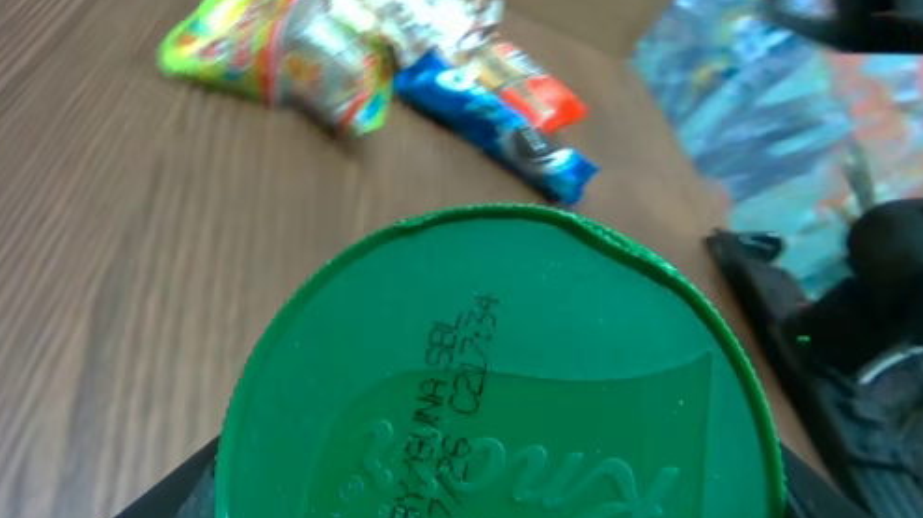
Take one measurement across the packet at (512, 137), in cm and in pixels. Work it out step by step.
Actual size ≈ 18.4 cm
Opposite edges: (408, 67), (584, 186)
Apparent size = √((584 − 408)² + (186 − 67)²) = 212 px
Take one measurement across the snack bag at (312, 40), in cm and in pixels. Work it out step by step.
Actual size ≈ 14.2 cm
Opposite edges: (201, 2), (388, 66)
Apparent size = √((388 − 201)² + (66 − 2)²) = 198 px
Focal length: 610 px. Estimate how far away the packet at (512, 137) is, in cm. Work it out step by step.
Distance = focal length × actual size ÷ apparent size = 610 × 18.4 ÷ 212 = 52.9 cm
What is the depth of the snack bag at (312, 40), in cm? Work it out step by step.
Distance = focal length × actual size ÷ apparent size = 610 × 14.2 ÷ 198 = 43.7 cm
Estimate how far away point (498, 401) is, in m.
0.07
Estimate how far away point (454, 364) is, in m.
0.07
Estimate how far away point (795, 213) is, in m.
1.24
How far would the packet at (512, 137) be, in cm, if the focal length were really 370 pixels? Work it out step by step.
Distance = focal length × actual size ÷ apparent size = 370 × 18.4 ÷ 212 = 32.1 cm
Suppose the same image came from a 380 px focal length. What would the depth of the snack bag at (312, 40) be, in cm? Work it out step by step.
Distance = focal length × actual size ÷ apparent size = 380 × 14.2 ÷ 198 = 27.3 cm
